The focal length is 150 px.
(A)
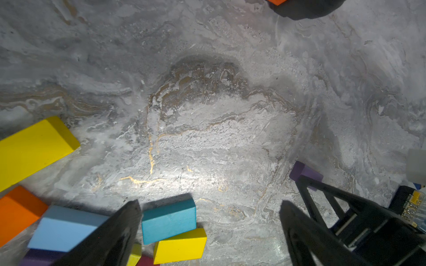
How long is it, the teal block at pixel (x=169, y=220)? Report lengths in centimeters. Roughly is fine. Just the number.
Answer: 6
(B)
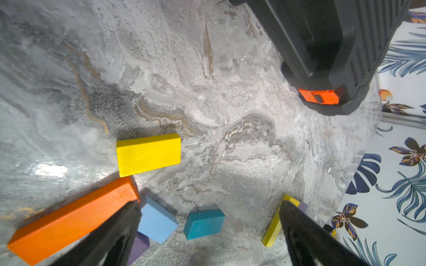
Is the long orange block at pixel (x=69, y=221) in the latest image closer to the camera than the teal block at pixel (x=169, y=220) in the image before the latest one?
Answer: yes
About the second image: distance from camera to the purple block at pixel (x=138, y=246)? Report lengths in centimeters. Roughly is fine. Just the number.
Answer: 17
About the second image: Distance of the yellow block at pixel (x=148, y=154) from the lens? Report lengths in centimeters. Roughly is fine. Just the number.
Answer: 15
